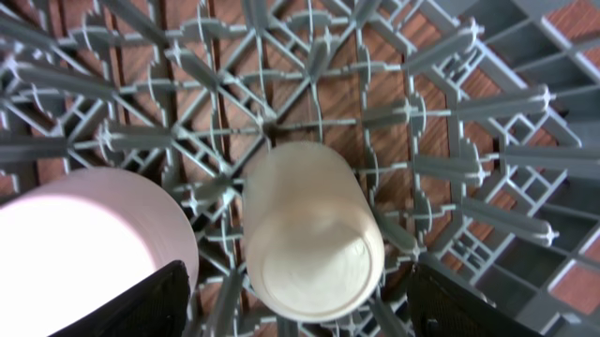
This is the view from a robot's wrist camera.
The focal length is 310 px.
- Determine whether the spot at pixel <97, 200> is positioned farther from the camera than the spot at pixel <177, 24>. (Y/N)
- N.
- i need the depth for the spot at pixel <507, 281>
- Around 22.3 cm.
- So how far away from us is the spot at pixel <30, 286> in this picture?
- 14.6 cm from the camera.
